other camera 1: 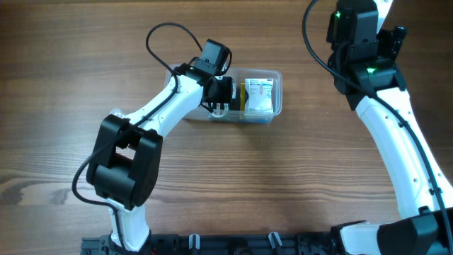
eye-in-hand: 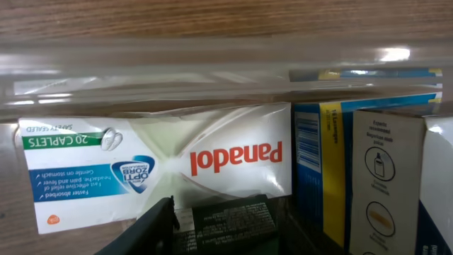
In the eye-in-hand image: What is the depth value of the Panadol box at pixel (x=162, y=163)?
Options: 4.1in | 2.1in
4.1in
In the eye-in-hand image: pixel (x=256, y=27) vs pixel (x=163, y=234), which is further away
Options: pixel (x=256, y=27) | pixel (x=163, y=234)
pixel (x=256, y=27)
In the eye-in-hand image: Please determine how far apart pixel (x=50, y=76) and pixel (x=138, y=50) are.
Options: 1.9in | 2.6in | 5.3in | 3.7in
1.9in
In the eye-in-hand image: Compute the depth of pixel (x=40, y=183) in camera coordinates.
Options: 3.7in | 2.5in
3.7in
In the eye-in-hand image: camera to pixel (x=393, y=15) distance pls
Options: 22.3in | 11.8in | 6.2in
6.2in
